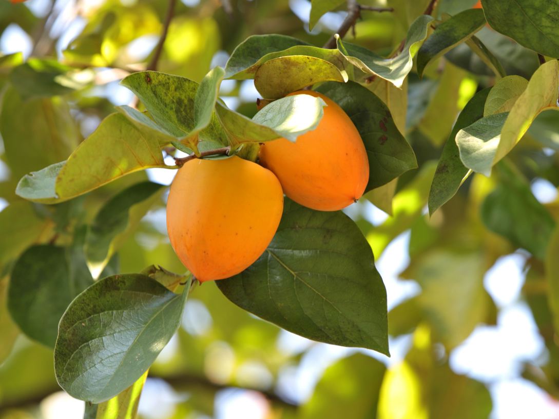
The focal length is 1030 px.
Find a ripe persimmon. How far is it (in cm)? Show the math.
Pixel: (222, 215)
Edges: (191, 272), (250, 162)
Apparent size = √((250 - 191)² + (272 - 162)²) = 125 px
Actual size ≈ 6.7 cm
Depth = focal length × actual size / apparent size = 1030 × 6.7 / 125 = 55.2 cm
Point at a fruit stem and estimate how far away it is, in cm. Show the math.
Pixel: (203, 154)
Edges: (175, 162), (230, 148)
Apparent size = √((230 - 175)² + (162 - 148)²) = 57 px
Actual size ≈ 3.1 cm
Depth = focal length × actual size / apparent size = 1030 × 3.1 / 57 = 56.0 cm
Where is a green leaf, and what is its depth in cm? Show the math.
Pixel: (316, 281)
Edges: (264, 253), (386, 320)
Apparent size = √((386 - 264)² + (320 - 253)²) = 139 px
Actual size ≈ 8.6 cm
Depth = focal length × actual size / apparent size = 1030 × 8.6 / 139 = 63.7 cm
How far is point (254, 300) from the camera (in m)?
0.634
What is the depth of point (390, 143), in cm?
62.1
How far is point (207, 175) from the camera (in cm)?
55.1
